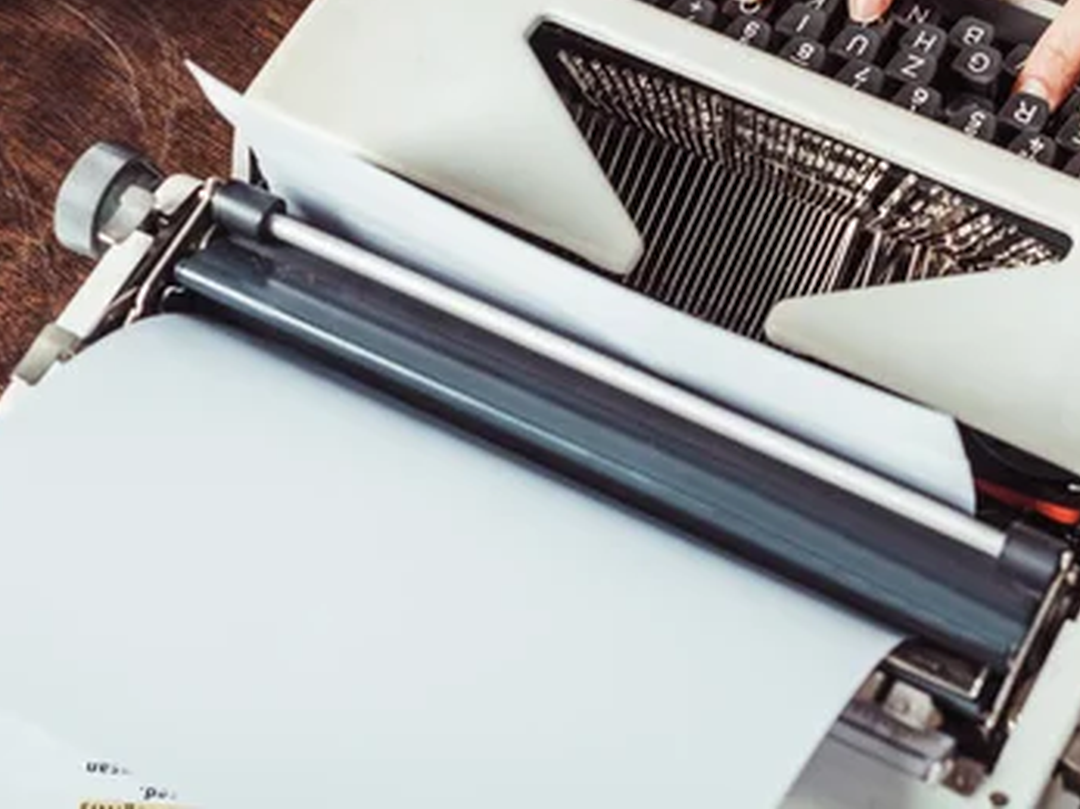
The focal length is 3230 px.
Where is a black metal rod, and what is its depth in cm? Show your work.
Location: (617, 449)
Opposite edges: (188, 256), (1022, 630)
Size in the image = sqrt((1022 - 188)^2 + (630 - 256)^2) = 914 px
Physical size: about 22.1 cm
Depth = focal length * physical size / size in the image = 3230 * 22.1 / 914 = 78.1 cm
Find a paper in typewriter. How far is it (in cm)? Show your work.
Location: (599, 303)
Opposite edges: (194, 73), (972, 490)
Size in the image = sqrt((972 - 194)^2 + (490 - 73)^2) = 883 px
Physical size: about 21.5 cm
Depth = focal length * physical size / size in the image = 3230 * 21.5 / 883 = 78.6 cm
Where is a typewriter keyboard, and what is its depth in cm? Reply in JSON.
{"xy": [953, 73], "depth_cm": 89.6}
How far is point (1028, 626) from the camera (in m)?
0.757
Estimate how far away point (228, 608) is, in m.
0.757
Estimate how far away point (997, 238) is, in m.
0.862
